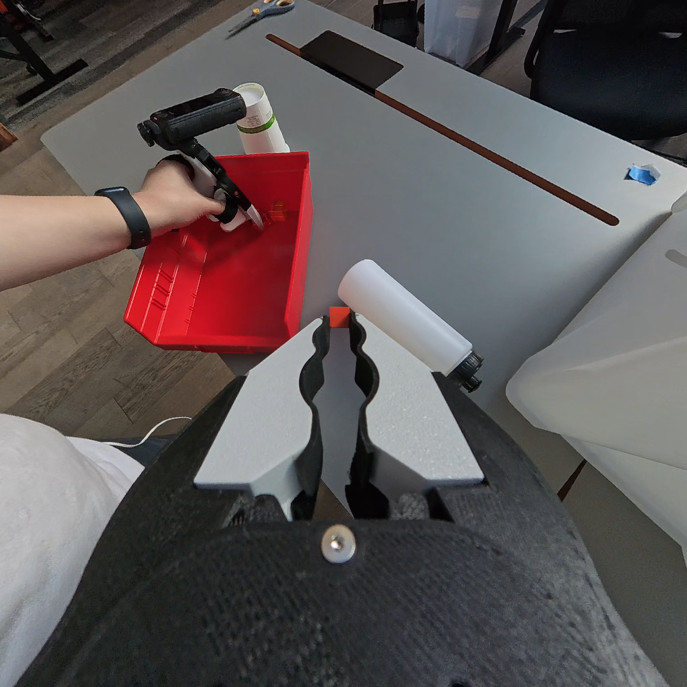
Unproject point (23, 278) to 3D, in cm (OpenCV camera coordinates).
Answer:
(-31.8, -6.5, 28.7)

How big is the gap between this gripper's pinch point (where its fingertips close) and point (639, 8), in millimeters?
1703

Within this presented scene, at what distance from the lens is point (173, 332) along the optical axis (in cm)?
43.6

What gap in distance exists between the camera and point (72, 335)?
1.376 m

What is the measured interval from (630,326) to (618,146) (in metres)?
0.537

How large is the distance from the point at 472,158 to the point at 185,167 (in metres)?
0.480

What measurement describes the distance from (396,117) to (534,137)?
26.0 centimetres

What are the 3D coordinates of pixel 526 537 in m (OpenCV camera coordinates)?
(0.035, 0.037, 0.054)

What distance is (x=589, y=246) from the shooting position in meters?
0.445

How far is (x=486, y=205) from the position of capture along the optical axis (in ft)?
1.606

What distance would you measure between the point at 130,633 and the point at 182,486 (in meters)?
0.025

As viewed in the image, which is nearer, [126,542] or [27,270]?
[126,542]

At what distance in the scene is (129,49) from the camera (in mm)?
2214

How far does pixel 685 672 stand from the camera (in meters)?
0.296

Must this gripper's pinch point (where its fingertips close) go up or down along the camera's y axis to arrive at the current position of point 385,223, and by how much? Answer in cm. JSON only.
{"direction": "up", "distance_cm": 19.4}

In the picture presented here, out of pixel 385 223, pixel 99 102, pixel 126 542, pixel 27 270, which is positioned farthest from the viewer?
pixel 99 102

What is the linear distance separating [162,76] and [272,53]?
28.3cm

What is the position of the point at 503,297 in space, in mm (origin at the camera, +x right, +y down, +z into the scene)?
(238, -69, 430)

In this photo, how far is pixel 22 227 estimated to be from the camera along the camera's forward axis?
26.9 cm

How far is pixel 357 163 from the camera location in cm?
55.3

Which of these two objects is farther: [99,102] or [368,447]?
[99,102]

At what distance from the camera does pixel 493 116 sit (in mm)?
559

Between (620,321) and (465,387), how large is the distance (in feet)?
0.549

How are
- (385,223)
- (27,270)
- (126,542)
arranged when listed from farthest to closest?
(385,223) → (27,270) → (126,542)

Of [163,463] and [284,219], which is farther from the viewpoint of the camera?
[284,219]

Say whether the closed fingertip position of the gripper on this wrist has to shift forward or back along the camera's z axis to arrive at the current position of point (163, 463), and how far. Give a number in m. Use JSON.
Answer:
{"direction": "back", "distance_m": 0.085}

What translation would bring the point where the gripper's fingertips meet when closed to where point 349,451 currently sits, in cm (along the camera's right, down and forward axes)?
(1.0, 15.5, 22.6)
